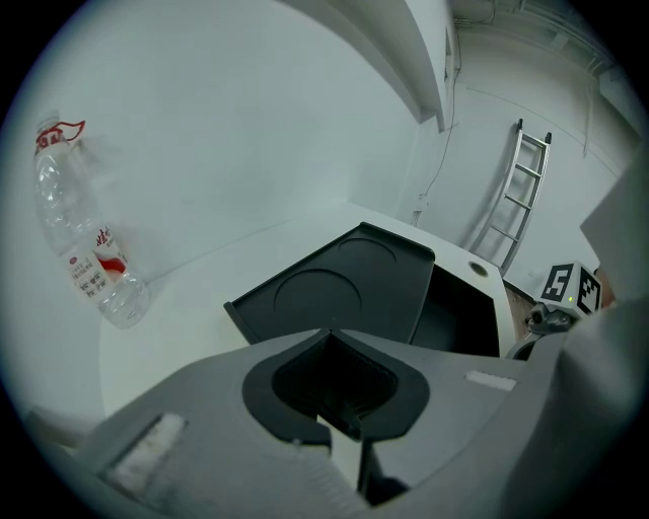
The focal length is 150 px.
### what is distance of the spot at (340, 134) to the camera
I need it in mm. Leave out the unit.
390

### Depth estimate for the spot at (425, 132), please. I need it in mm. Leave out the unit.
905

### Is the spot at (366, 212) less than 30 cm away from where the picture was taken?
no

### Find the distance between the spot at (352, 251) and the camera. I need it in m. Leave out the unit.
0.205

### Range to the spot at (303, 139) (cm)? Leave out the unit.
31.8

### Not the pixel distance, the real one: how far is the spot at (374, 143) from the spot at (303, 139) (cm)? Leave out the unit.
39.6

